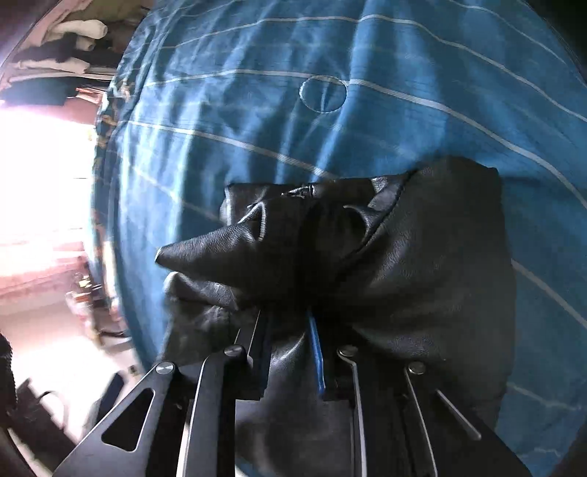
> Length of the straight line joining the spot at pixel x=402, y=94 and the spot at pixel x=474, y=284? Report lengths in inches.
4.4
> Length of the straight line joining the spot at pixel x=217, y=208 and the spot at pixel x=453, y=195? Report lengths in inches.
6.3
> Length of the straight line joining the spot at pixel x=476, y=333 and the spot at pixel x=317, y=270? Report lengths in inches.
3.6
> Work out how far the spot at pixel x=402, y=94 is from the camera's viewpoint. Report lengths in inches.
3.9
